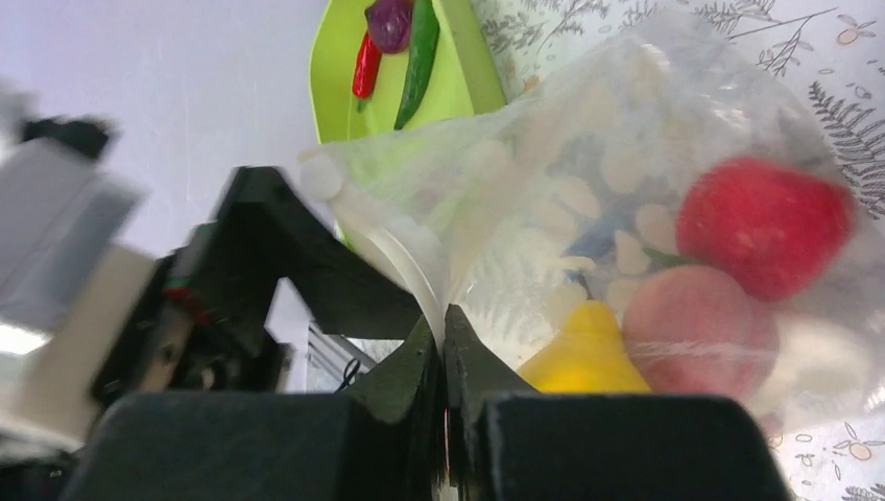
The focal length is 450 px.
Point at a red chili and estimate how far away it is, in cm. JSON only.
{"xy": [369, 56], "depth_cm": 61.7}
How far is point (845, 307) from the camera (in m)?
0.254
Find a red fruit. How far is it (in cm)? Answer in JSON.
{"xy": [766, 218], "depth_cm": 24.0}
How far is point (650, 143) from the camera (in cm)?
32.6
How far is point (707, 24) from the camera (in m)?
0.308
